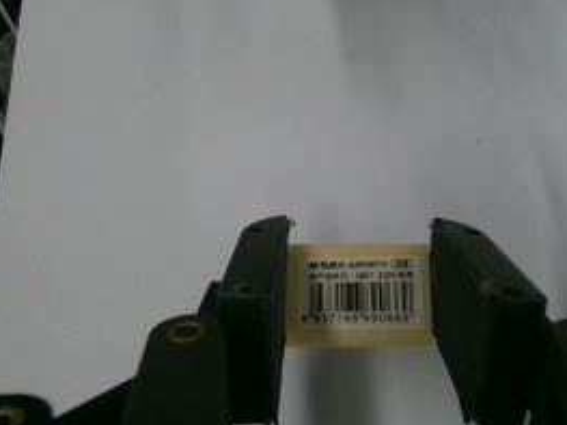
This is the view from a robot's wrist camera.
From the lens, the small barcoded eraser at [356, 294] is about 9.4 cm away.
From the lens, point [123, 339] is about 13.9 cm away.
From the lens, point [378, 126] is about 15.3 cm away.
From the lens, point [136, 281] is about 14.5 cm away.
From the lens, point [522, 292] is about 6.7 cm away.
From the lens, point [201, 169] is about 15.6 cm away.
